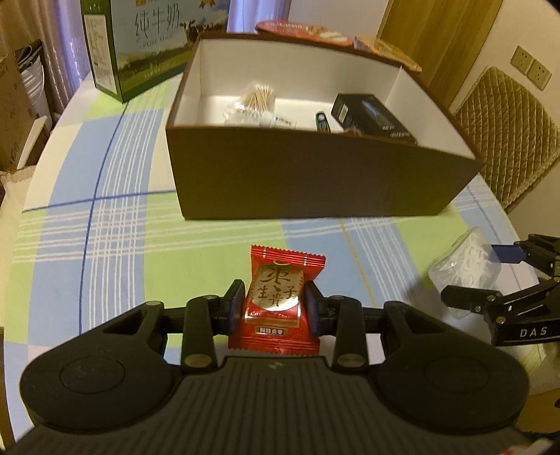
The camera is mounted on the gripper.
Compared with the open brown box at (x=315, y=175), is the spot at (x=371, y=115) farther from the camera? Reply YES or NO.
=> YES.
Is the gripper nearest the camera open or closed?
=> Closed around a packet
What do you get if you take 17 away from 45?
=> Taking 17 away from 45 leaves 28.
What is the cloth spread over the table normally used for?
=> It is normally used to cover and protect a table.
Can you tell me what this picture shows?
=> A black robot gripper holds a small packet over a table with a pastel checked cloth, with an open box of items behind it and another robot arm holding a pale packet on the right.
